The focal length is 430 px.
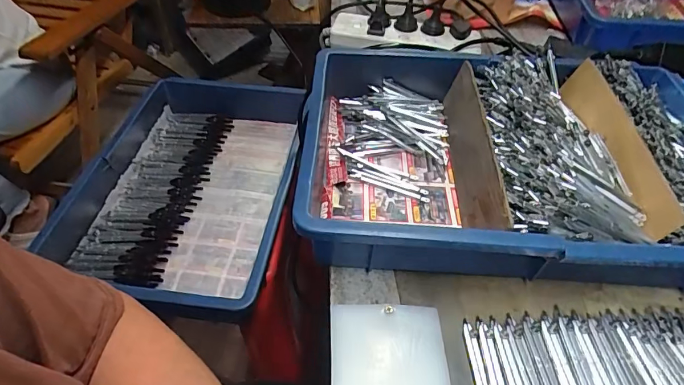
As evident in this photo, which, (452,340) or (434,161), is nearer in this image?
(452,340)

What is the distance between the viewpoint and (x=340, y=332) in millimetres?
359

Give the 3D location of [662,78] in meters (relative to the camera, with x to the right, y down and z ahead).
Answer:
(0.371, -0.132, 0.501)

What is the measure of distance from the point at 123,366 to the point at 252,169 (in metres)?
0.455

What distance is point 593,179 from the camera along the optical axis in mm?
385

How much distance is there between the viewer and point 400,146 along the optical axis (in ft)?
1.661

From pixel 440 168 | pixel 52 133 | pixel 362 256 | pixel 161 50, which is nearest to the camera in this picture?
pixel 362 256

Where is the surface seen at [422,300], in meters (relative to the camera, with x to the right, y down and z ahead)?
(0.071, 0.096, 0.384)

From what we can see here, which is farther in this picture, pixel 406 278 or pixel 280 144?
pixel 280 144

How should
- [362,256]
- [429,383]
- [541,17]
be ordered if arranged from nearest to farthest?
[429,383] < [362,256] < [541,17]

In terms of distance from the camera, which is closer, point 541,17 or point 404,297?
point 404,297

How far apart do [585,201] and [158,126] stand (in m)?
0.631

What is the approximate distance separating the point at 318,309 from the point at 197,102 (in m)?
0.411

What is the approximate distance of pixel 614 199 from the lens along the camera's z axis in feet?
1.264

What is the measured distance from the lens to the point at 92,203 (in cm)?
60.2

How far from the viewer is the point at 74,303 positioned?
0.264 m

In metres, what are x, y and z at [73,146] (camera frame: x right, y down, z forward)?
(-0.627, -0.107, 1.010)

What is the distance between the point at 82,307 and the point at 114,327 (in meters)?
0.030

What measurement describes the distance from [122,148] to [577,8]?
2.465ft

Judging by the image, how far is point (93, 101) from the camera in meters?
0.970

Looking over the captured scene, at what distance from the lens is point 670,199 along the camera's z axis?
368 mm

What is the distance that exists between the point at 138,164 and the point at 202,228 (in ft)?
0.525

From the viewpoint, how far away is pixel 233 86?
29.10 inches
